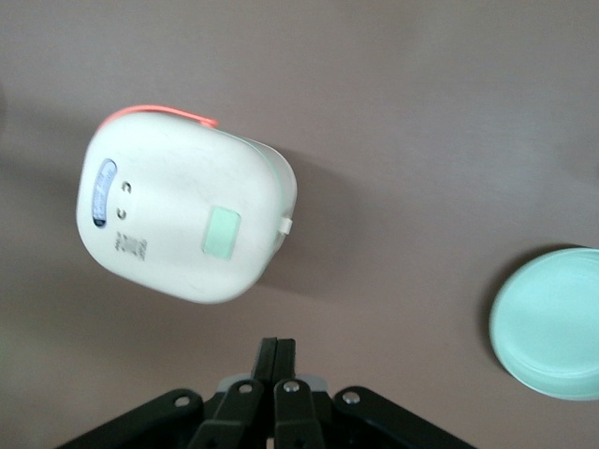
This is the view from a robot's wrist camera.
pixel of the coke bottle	coke bottle not found
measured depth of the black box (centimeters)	black box not found
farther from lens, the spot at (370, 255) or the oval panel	spot at (370, 255)
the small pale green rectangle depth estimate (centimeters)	31.4
